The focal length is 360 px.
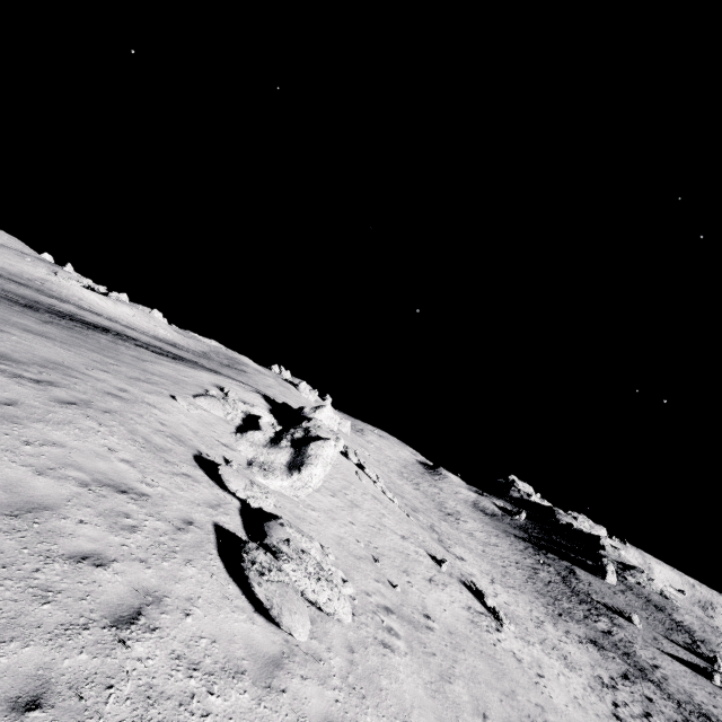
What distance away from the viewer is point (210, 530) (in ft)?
24.5

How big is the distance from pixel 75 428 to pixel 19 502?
2.75 metres

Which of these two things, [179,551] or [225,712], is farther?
[179,551]

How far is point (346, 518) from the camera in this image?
1579 centimetres

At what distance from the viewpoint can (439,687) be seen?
8805mm

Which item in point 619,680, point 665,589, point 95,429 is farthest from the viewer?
point 665,589

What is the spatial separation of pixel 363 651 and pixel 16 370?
1015 centimetres

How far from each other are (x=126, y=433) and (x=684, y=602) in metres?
95.2

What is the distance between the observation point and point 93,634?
401cm

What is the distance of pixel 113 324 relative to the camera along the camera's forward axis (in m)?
30.5

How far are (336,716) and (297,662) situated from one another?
3.03 ft

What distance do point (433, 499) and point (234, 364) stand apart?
41769mm

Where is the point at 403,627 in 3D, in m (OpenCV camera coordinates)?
(1.23, 7.77, 10.51)

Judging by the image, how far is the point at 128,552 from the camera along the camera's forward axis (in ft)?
18.0

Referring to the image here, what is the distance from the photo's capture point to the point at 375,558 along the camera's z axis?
14289 millimetres

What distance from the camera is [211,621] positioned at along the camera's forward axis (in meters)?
5.34

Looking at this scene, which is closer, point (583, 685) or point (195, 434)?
point (195, 434)

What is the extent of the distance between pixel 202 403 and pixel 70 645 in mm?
11336

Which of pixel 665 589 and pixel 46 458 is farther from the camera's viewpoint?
pixel 665 589

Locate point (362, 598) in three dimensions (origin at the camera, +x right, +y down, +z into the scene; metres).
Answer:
(0.05, 6.72, 10.21)

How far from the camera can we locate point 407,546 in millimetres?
18422

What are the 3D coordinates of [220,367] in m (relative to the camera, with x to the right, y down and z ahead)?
(-17.54, 0.78, 45.09)

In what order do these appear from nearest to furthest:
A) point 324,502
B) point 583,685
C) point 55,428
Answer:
point 55,428
point 324,502
point 583,685
